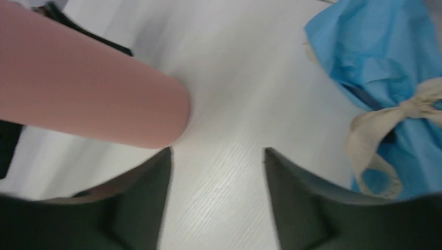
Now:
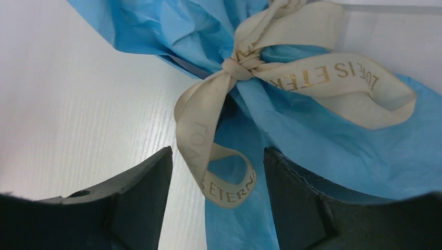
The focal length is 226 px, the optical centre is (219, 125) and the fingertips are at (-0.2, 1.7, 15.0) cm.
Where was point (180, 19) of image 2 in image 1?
[379, 69]
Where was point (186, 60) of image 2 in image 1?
[370, 94]
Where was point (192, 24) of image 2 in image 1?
[388, 74]
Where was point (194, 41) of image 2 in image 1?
[382, 84]
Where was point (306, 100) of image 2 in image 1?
out of view
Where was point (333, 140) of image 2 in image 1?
out of view
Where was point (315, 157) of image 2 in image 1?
out of view
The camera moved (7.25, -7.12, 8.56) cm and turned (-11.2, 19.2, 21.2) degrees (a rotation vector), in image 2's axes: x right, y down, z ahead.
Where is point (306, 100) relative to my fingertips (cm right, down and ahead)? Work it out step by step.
In image 1: out of view, so can't triangulate
Depth ≈ 16.5 cm
Right of the camera = (x - centre x) · depth / focal length = (306 - 219) · 16.5 / 226 = 6.4 cm
Down from the camera = (y - centre y) · depth / focal length = (100 - 125) · 16.5 / 226 = -1.8 cm
From the fingertips = (right, down, depth) - fingertips = (6.4, -1.8, 16.5) - (-0.2, 1.7, 15.0) = (6.6, -3.5, 1.5) cm
Between the fingers? no
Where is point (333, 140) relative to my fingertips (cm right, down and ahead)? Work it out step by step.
In image 1: out of view, so can't triangulate
Depth ≈ 16.5 cm
Right of the camera = (x - centre x) · depth / focal length = (333 - 219) · 16.5 / 226 = 8.3 cm
Down from the camera = (y - centre y) · depth / focal length = (140 - 125) · 16.5 / 226 = 1.1 cm
From the fingertips = (right, down, depth) - fingertips = (8.3, 1.1, 16.5) - (-0.2, 1.7, 15.0) = (8.5, -0.6, 1.5) cm
Between the fingers? no
